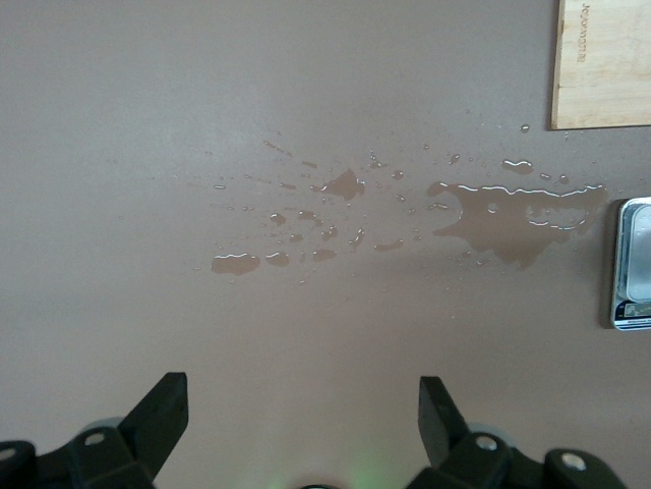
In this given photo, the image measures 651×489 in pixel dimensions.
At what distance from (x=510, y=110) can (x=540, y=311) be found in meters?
0.31

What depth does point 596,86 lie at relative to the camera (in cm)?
52.8

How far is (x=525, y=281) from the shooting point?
605 millimetres

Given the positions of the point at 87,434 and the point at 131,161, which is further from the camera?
the point at 131,161

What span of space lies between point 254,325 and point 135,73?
0.40m

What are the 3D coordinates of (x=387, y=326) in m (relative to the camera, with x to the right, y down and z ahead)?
(0.092, 0.122, 0.621)

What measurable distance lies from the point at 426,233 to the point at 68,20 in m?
0.57

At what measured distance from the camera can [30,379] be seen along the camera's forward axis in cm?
63.9

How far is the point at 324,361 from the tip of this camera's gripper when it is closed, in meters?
0.48

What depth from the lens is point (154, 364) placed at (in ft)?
2.08

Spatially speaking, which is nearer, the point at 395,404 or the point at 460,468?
the point at 460,468

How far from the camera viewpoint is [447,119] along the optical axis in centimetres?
55.1

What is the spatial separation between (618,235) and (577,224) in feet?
0.18

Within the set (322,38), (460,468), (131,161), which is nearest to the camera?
(460,468)

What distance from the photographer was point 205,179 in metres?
0.57

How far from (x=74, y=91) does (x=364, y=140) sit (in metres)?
0.41

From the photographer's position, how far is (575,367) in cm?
63.8

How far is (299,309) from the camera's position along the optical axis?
61.4cm

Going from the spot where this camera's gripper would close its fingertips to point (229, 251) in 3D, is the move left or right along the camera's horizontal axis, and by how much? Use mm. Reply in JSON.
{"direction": "left", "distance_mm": 139}

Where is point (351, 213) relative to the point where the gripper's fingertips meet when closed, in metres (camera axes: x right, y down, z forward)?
(0.044, -0.114, 0.416)

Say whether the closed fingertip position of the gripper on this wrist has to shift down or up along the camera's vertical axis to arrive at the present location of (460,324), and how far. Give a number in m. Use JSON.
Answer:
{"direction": "down", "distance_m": 0.057}

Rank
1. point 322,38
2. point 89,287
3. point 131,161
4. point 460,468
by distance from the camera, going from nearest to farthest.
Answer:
point 460,468 → point 322,38 → point 131,161 → point 89,287

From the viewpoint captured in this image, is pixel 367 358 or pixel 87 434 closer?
pixel 87 434

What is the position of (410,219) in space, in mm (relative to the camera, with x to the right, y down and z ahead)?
(121, -43, 583)

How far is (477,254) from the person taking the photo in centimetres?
59.5

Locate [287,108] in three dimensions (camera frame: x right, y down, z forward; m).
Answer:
(-0.057, -0.195, 0.547)

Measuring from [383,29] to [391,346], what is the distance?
46.3 cm
